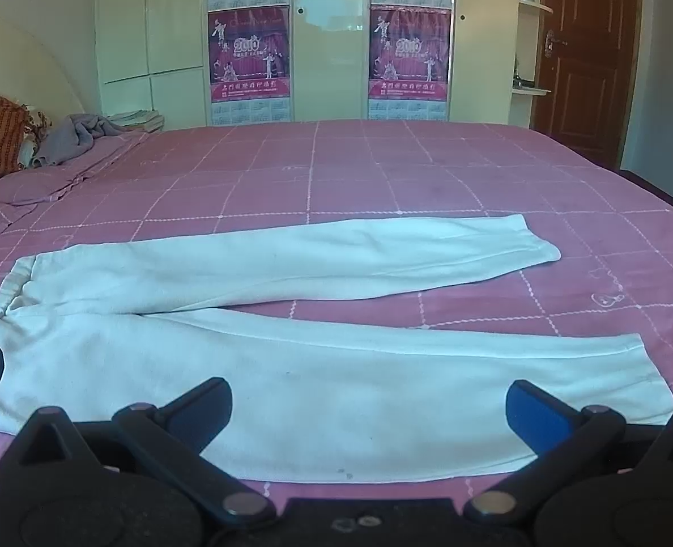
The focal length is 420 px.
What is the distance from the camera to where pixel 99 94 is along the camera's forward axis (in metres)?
1.781

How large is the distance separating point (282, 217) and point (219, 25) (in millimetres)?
1534

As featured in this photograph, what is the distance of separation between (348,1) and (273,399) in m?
1.893

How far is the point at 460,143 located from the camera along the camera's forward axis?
1152 mm

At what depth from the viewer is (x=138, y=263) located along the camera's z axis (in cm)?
58.9

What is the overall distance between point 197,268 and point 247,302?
114mm

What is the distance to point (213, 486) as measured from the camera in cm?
6.2

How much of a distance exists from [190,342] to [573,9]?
2.862m

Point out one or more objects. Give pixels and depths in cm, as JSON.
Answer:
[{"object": "pants", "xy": [291, 346], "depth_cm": 43.6}, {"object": "bed", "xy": [438, 170], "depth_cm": 91.2}, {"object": "wardrobe", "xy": [325, 12], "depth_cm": 169.5}]

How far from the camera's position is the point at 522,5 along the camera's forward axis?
178.3cm

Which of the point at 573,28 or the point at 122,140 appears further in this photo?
the point at 573,28

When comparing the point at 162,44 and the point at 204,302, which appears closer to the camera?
the point at 204,302

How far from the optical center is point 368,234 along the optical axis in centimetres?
64.7

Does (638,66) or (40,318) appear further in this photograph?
(638,66)

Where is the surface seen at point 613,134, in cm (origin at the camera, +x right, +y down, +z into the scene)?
(194.9, -102.4, 243.7)

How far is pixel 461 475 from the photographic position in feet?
0.961

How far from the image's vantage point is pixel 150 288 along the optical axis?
0.521m

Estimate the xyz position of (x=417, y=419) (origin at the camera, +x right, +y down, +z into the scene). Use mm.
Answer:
(69, 126, 345)
